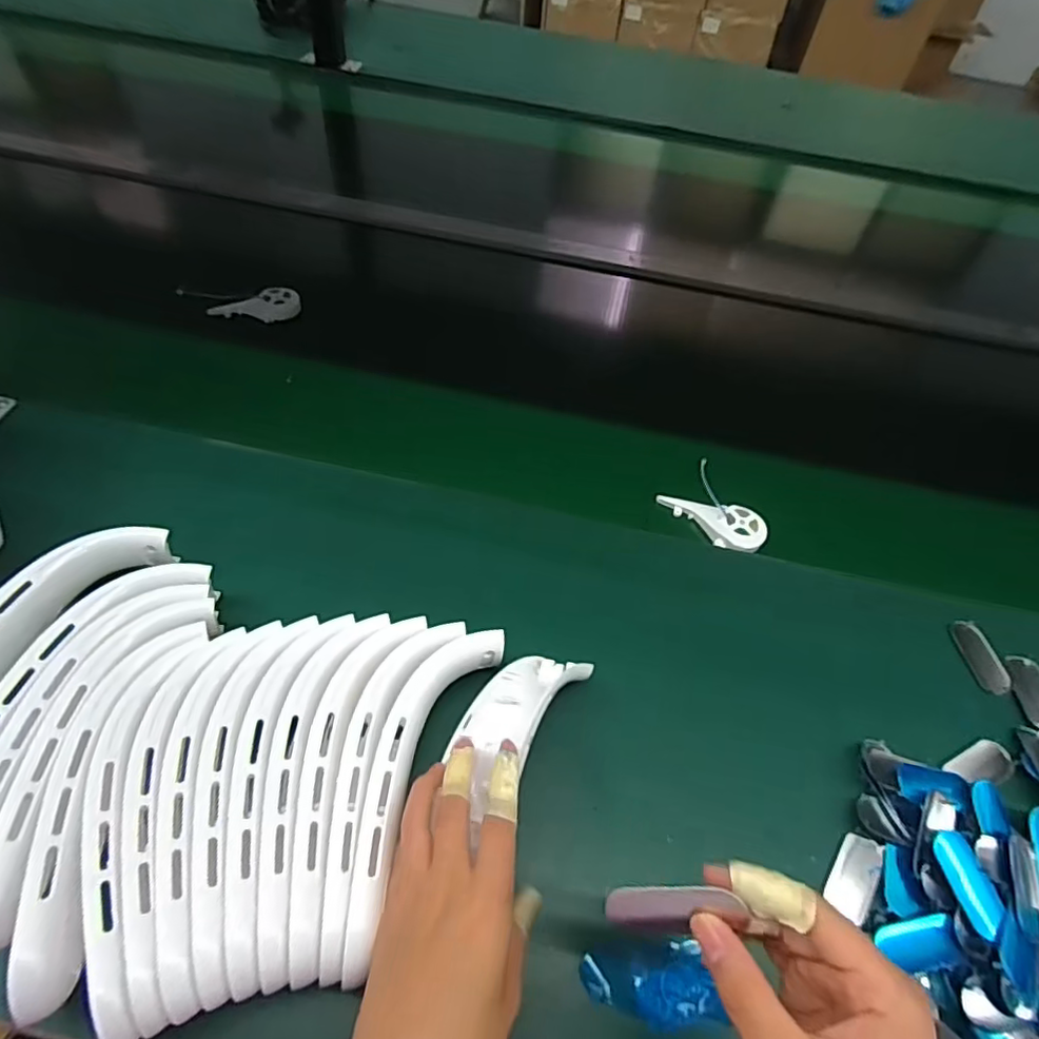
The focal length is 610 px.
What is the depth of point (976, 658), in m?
0.478
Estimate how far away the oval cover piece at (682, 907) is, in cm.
25.9
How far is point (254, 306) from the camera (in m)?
0.654
